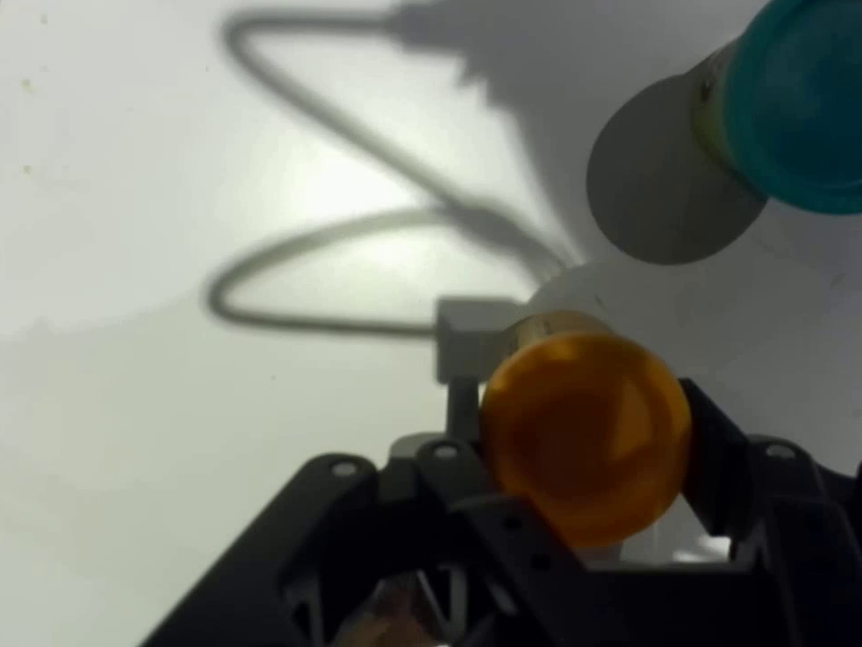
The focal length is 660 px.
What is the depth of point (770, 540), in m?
0.093
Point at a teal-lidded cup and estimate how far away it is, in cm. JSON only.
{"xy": [839, 106], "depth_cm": 14.0}
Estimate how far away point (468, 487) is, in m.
0.113
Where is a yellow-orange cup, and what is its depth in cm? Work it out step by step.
Pixel: (587, 425)
Edge pixels: (503, 360), (674, 500)
Apparent span = √((674 - 503)² + (500 - 360)²) = 221 px
Real span ≈ 4.9 cm
Depth = focal length · real span / apparent span = 660 · 4.9 / 221 = 14.6 cm
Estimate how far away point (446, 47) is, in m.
0.188
